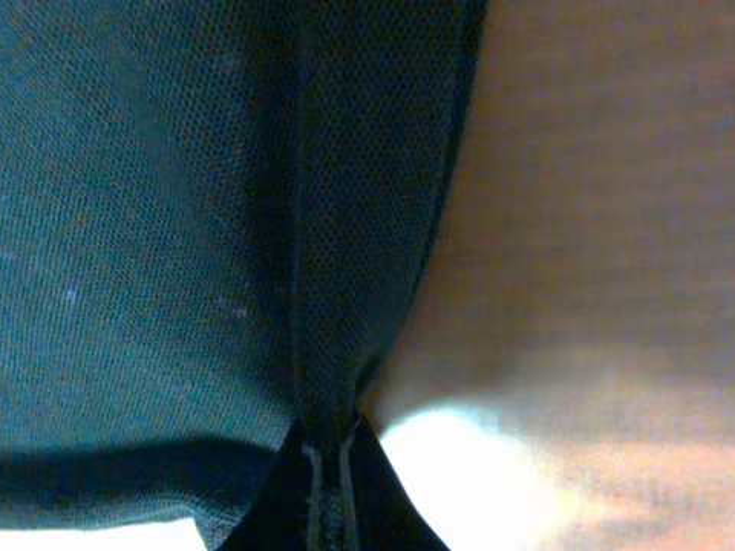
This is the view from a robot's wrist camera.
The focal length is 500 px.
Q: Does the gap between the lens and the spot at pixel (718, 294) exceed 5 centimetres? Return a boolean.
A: true
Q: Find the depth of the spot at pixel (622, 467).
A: ~9.5 centimetres
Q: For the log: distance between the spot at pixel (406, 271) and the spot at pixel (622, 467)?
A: ~5.6 centimetres
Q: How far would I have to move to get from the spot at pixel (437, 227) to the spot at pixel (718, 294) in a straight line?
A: ~4.5 centimetres
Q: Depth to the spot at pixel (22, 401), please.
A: ~9.6 centimetres
